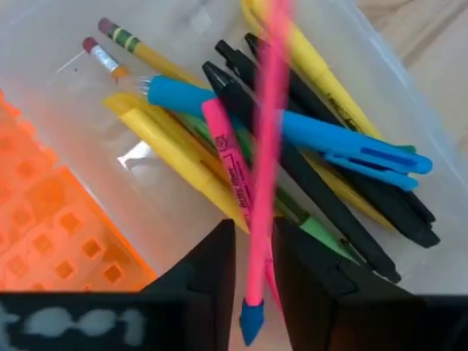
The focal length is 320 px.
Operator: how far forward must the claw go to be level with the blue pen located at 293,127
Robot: Only counting the approach direction, the blue pen located at 293,127 is forward of the fingertip plane by 4.0 cm.
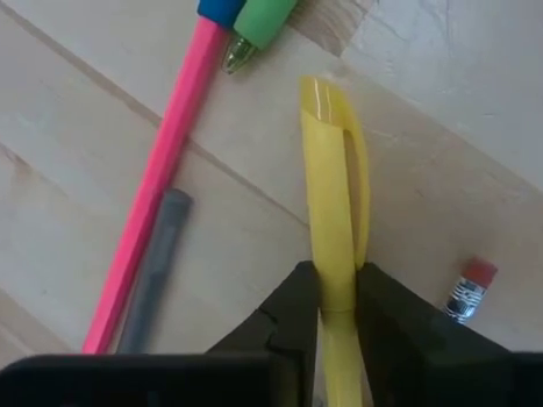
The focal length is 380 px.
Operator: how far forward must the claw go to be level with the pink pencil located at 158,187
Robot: Only counting the approach direction, the pink pencil located at 158,187 is forward of the fingertip plane by 1.7 cm.
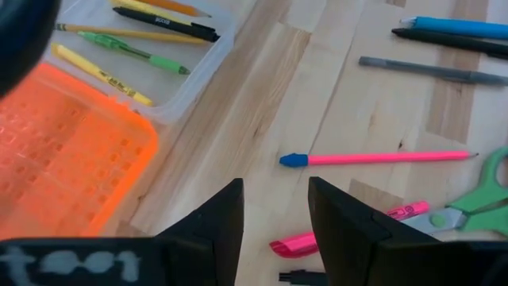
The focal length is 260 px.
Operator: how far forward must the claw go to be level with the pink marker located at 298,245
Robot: Only counting the approach direction, the pink marker located at 298,245 is forward of the fingertip plane by 6.7 cm.
